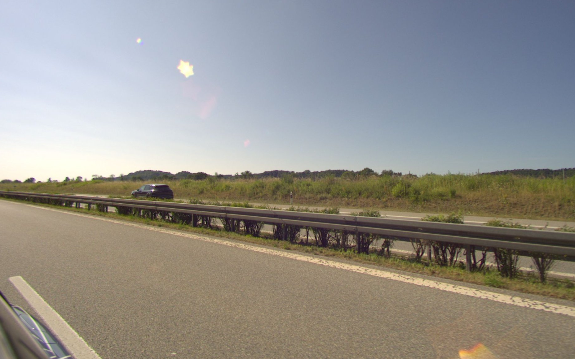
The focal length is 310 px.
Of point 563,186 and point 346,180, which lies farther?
point 346,180

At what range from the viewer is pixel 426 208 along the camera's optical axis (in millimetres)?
21248

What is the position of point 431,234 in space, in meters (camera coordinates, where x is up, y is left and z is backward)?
(-0.86, -2.33, -5.02)

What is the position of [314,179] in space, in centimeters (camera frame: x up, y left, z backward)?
(4, -283, -3220)

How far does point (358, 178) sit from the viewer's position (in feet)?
98.3

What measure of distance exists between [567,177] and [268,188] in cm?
2287

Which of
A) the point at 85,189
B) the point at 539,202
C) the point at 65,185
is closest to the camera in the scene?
the point at 539,202

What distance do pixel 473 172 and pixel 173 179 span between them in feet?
138

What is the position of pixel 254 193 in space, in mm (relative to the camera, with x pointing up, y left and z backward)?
(-1478, 3583, -33188)

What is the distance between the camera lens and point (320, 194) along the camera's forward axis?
2795 centimetres

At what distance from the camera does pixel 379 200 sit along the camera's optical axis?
24.0 meters

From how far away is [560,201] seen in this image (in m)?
17.6

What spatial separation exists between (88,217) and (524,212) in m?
22.6

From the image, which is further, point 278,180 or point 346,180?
point 278,180

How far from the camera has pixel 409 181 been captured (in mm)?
24428

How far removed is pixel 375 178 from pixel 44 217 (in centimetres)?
2462

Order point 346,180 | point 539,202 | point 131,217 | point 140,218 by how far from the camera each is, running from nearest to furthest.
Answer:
1. point 140,218
2. point 131,217
3. point 539,202
4. point 346,180

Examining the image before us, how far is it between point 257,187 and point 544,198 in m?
23.8

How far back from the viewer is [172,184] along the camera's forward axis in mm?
47562

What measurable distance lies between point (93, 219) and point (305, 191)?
1925 centimetres

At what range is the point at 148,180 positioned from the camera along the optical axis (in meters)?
55.0

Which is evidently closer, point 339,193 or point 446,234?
point 446,234

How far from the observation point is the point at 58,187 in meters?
74.7
